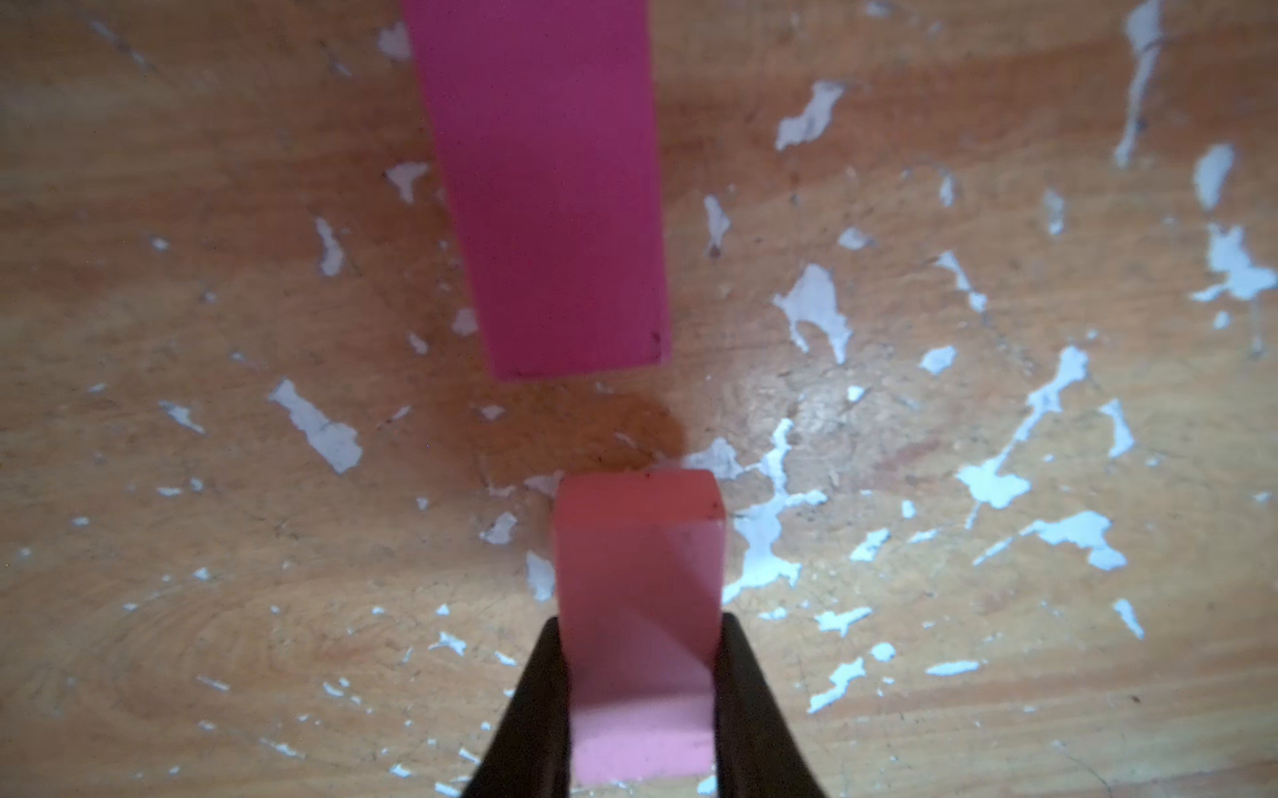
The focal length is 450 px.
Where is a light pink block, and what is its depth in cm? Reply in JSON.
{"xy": [641, 527], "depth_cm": 7.2}
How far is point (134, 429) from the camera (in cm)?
8.4
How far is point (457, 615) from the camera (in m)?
0.11
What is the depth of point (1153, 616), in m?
0.12
